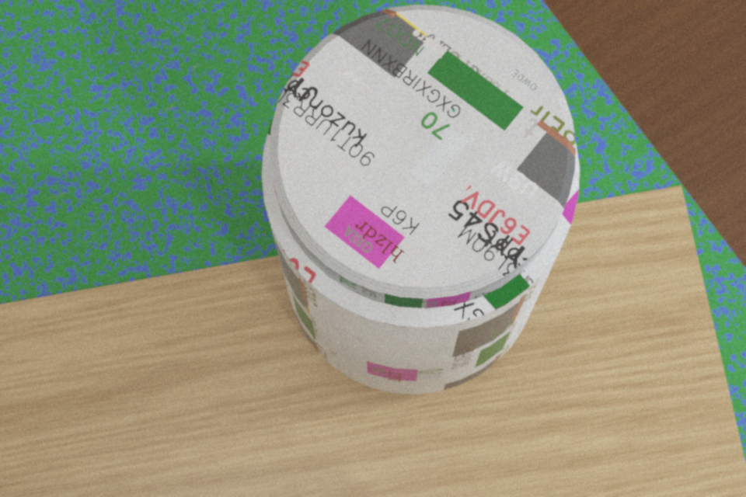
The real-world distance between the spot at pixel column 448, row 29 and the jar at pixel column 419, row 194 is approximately 4 cm.
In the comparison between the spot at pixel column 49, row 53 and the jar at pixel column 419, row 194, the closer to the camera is the jar at pixel column 419, row 194.
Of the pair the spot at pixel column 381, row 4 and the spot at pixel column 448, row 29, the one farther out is the spot at pixel column 381, row 4.
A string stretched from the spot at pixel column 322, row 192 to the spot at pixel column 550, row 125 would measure 5 cm.
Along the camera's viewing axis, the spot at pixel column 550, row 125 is 35 cm out.
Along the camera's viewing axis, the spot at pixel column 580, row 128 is 49 cm out.
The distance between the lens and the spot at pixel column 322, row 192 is 35 cm.
